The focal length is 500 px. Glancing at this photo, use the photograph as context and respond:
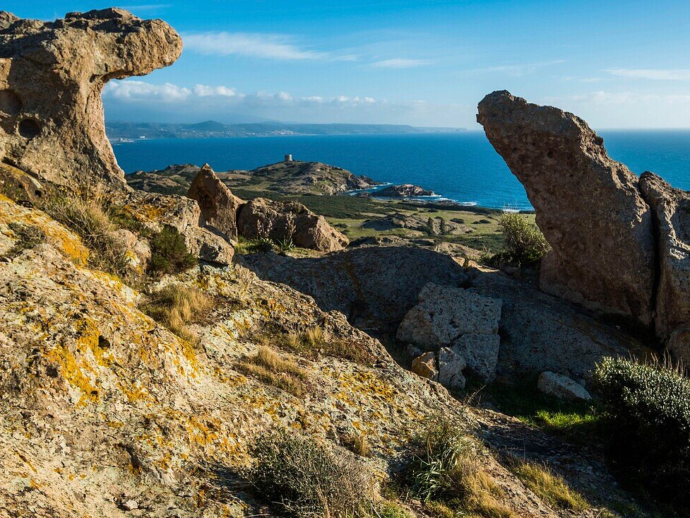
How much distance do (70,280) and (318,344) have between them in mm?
4112

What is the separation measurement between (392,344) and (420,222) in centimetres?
4914

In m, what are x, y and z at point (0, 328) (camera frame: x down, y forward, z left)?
(0.71, 5.14, 3.51)

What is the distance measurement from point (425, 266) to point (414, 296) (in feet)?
4.97

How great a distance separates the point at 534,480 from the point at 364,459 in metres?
2.71

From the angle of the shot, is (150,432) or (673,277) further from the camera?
(673,277)

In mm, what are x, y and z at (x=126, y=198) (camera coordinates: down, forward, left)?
(-1297, 10913, 4719)

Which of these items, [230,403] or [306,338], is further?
[306,338]

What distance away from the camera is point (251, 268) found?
49.8 feet

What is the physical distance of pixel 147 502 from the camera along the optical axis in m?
4.51

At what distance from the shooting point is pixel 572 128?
52.3ft

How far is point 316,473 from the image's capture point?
5.11 meters

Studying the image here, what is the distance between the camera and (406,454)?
6.71 meters

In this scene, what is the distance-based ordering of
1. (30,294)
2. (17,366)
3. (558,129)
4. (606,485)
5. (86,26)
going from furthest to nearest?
(558,129)
(86,26)
(606,485)
(30,294)
(17,366)

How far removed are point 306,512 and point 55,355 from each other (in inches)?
119

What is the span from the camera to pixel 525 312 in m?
15.3

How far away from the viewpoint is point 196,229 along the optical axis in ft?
35.6

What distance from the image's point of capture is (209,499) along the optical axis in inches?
189

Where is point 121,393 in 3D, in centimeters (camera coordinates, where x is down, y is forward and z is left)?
(148, 552, 244)

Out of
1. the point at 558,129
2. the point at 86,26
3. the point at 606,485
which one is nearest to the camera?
the point at 606,485

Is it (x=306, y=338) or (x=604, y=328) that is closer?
(x=306, y=338)

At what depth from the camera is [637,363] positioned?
10.2 meters

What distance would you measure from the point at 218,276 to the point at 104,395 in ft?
15.6
